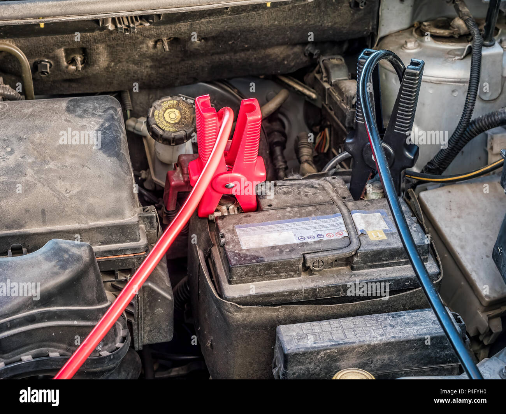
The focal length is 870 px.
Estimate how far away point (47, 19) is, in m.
1.083
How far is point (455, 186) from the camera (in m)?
1.117
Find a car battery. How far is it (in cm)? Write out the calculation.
Position in the image: (313, 247)
Edges: (210, 253), (428, 245)
Apparent size = √((428 - 210)² + (253 - 245)²) = 218 px
Real size ≈ 23.9 cm
Distance = focal length × real size / apparent size = 870 × 23.9 / 218 = 95.4 cm
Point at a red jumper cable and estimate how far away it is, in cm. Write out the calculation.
Position in the image: (161, 245)
Edges: (67, 378), (242, 105)
Apparent size = √((242 - 67)² + (378 - 105)²) = 324 px
Real size ≈ 33.3 cm
Distance = focal length × real size / apparent size = 870 × 33.3 / 324 = 89.4 cm
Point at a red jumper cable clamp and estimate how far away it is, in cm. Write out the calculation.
Position in the image: (234, 157)
Edges: (241, 102), (244, 211)
Apparent size = √((244 - 241)² + (211 - 102)²) = 109 px
Real size ≈ 12.4 cm
Distance = focal length × real size / apparent size = 870 × 12.4 / 109 = 99.0 cm
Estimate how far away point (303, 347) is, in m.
0.880
